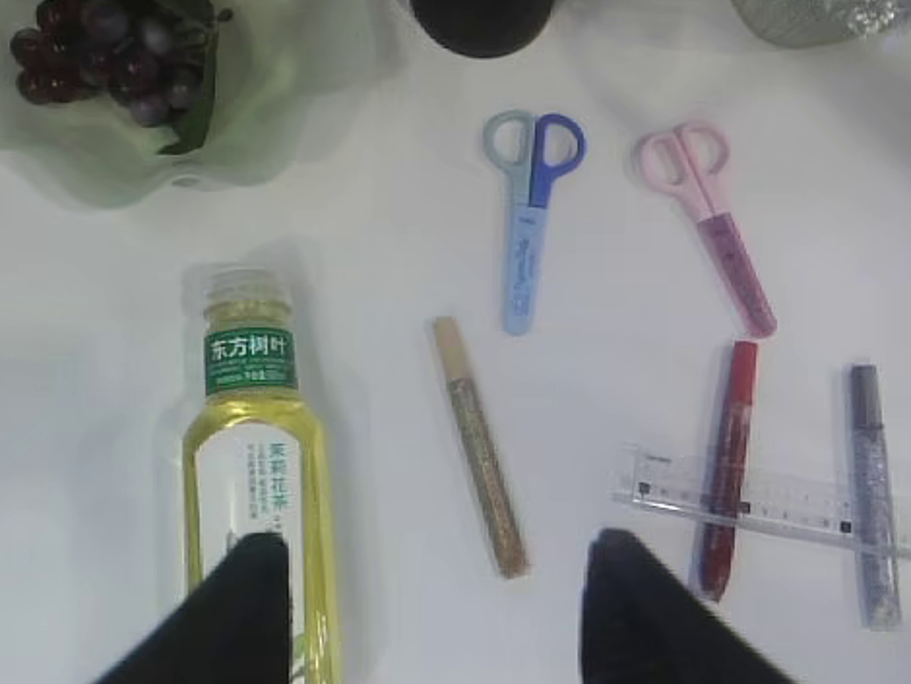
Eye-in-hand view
Is the bottle at column 254, row 444 sitting left or right of the fingertips?
Answer:
left
Is the robot's tool lined up with the scissors at column 530, row 175, allowing 1in of error?
Answer:
nope
Report the distance the bottle at column 254, row 444 lies ahead of the fingertips along the gripper's heading. Give it in inches.
Answer:
around 10.0in
Question for the scene: gripper goes 20in ahead in its facing direction — is the scissors at column 530, row 175 still beyond it?
Answer:
nope
